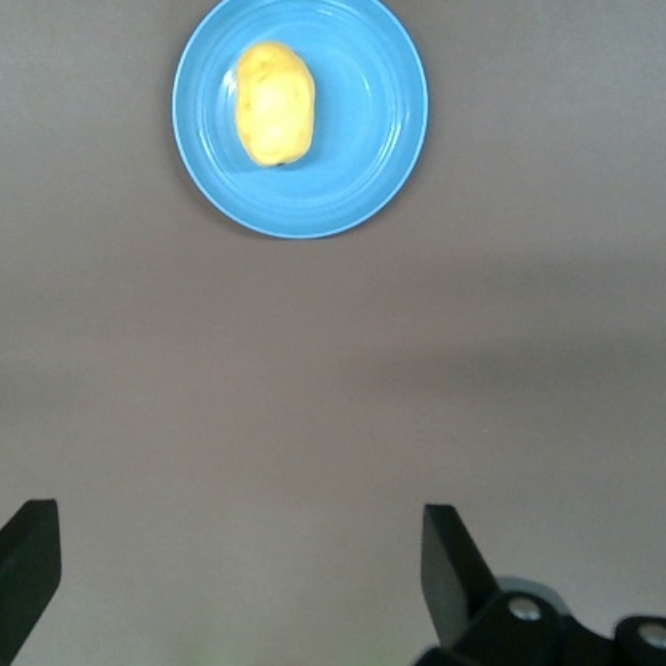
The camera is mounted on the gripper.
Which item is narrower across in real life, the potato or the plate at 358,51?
the potato
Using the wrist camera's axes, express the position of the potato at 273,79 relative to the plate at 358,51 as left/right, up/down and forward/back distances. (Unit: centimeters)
left by 6.6 centimetres, down by 3.5 centimetres, back by 3.7 centimetres
